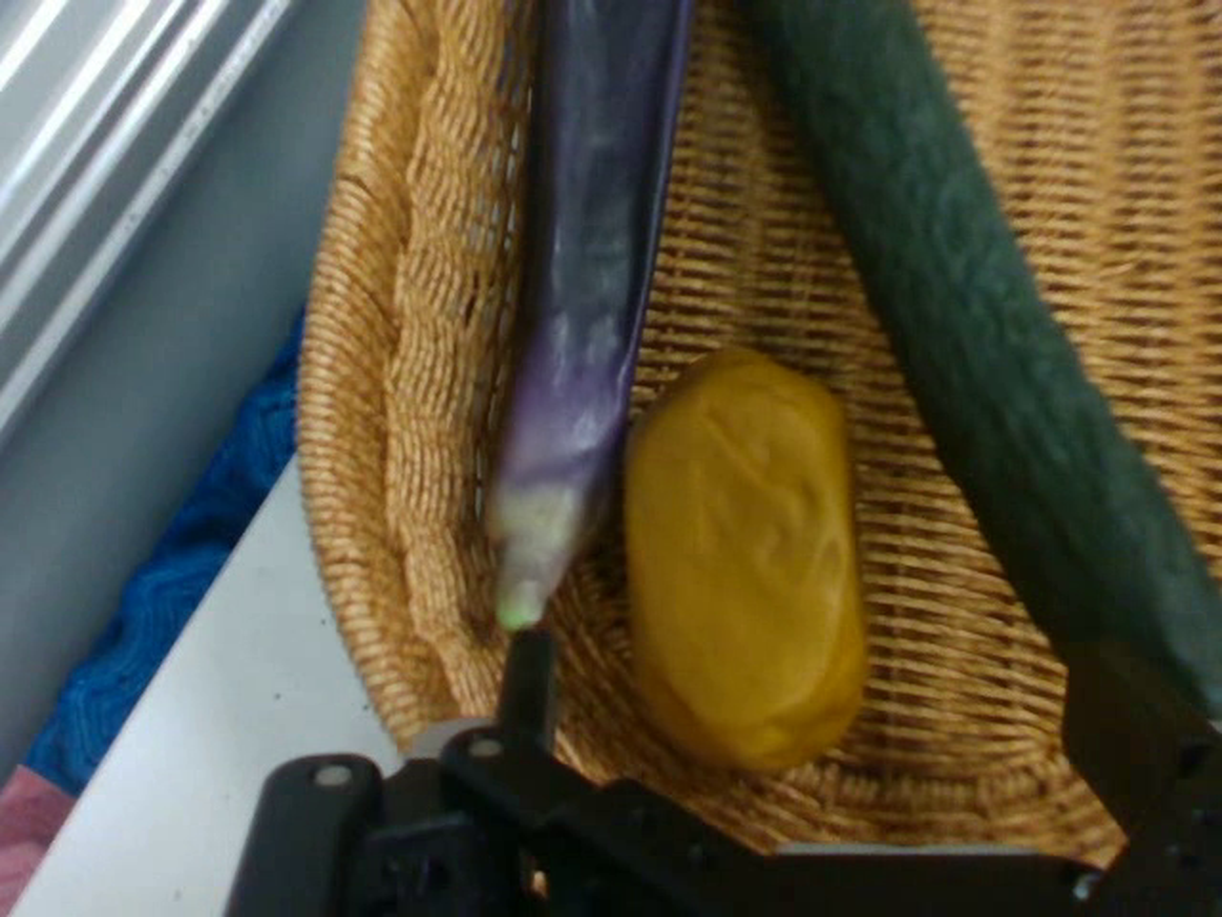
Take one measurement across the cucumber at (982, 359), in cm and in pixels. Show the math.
True size ≈ 3.1 cm
Edge pixels: (916, 395), (1054, 322)
Size in the image = sqrt((1054 - 916)^2 + (395 - 322)^2) = 156 px
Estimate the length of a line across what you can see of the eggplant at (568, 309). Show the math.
True size ≈ 2.9 cm
Edge pixels: (523, 304), (641, 317)
Size in the image = sqrt((641 - 523)^2 + (317 - 304)^2) = 119 px
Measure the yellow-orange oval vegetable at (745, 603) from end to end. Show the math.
True size ≈ 9.5 cm
Edge pixels: (731, 350), (756, 773)
Size in the image = sqrt((756 - 731)^2 + (773 - 350)^2) = 424 px
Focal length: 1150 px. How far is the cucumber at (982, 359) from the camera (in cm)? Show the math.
Distance = focal length * true size / size in the image = 1150 * 3.1 / 156 = 22.9 cm
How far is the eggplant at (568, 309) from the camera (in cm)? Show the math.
Distance = focal length * true size / size in the image = 1150 * 2.9 / 119 = 28.0 cm
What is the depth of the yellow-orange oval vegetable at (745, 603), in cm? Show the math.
Distance = focal length * true size / size in the image = 1150 * 9.5 / 424 = 25.8 cm
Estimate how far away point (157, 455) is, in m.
0.556
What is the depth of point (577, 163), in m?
0.284
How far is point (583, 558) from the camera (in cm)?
28.4
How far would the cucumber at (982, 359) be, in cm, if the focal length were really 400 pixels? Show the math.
Distance = focal length * true size / size in the image = 400 * 3.1 / 156 = 7.9 cm
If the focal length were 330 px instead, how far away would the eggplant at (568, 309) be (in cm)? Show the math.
Distance = focal length * true size / size in the image = 330 * 2.9 / 119 = 8.0 cm
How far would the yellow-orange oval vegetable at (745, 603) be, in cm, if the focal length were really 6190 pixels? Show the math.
Distance = focal length * true size / size in the image = 6190 * 9.5 / 424 = 138.7 cm
